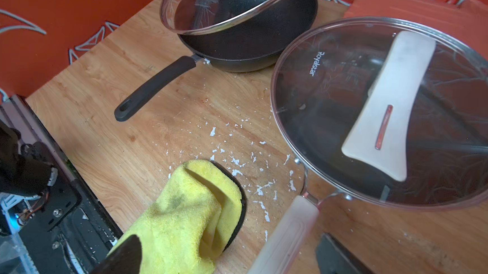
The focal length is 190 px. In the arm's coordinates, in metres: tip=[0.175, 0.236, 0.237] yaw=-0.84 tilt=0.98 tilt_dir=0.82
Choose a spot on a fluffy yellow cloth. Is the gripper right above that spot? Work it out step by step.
Fluffy yellow cloth: pixel (184, 229)
Going straight down, the gripper lands at: (248, 247)
Offset right in the picture ≈ -0.080 m
Offset up in the picture ≈ 0.018 m
Picture right, in the arm's axes = (cos(yaw), sin(yaw)) = (cos(-0.84), sin(-0.84)) = (0.667, -0.745)
Picture up, in the arm's axes = (-sin(yaw), cos(yaw)) = (0.745, 0.667)
Move = offset right × picture right + offset up × picture up = -0.080 × (0.667, -0.745) + 0.018 × (0.745, 0.667) = (-0.040, 0.072) m
New position = tip + move = (0.175, 0.236) + (-0.040, 0.072) = (0.135, 0.308) m
Length of the move = √((-0.040)² + 0.072²) = 0.082 m
Lined up (within 0.02 m)? 0.082 ≥ 0.02, so no
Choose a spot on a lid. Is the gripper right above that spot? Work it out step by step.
Lid: pixel (406, 143)
Going straight down, the gripper lands at: (248, 247)
Offset right in the picture ≈ 0.168 m
Offset up in the picture ≈ 0.087 m
Picture right, in the arm's axes = (cos(yaw), sin(yaw)) = (cos(-0.84), sin(-0.84)) = (0.667, -0.745)
Picture up, in the arm's axes = (-sin(yaw), cos(yaw)) = (0.745, 0.667)
Move = offset right × picture right + offset up × picture up = 0.168 × (0.667, -0.745) + 0.087 × (0.745, 0.667) = (0.177, -0.067) m
New position = tip + move = (0.175, 0.236) + (0.177, -0.067) = (0.352, 0.169) m
Length of the move = √(0.177² + (-0.067)²) = 0.189 m
Lined up (within 0.02 m)? 0.189 ≥ 0.02, so no
